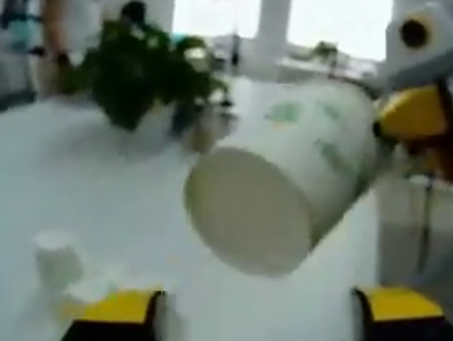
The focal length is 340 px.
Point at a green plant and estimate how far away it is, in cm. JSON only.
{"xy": [137, 70], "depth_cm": 70.1}
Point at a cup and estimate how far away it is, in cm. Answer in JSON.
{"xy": [281, 180], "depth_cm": 11.6}
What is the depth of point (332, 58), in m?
4.03
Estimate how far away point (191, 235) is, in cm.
51.5
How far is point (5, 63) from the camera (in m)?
2.07
